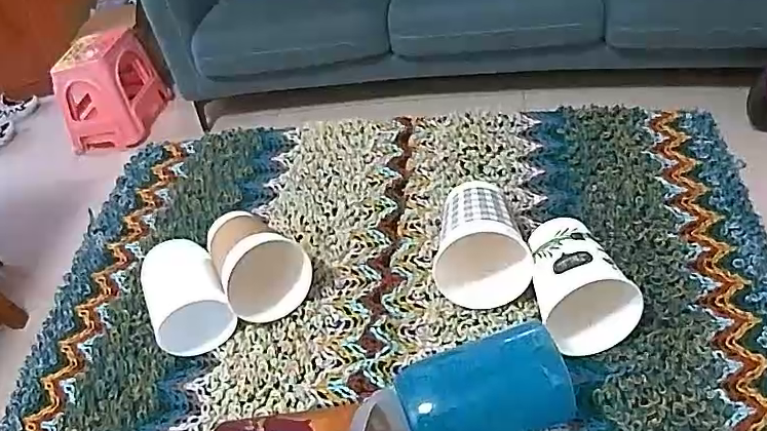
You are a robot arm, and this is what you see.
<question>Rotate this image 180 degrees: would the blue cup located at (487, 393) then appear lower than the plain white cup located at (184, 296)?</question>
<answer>No</answer>
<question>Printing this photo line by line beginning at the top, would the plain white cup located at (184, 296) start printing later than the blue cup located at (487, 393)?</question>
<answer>No</answer>
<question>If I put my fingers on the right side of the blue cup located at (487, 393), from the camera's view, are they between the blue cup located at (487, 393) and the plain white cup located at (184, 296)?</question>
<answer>No</answer>
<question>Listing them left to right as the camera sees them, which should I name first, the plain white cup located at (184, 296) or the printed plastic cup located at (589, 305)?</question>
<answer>The plain white cup</answer>
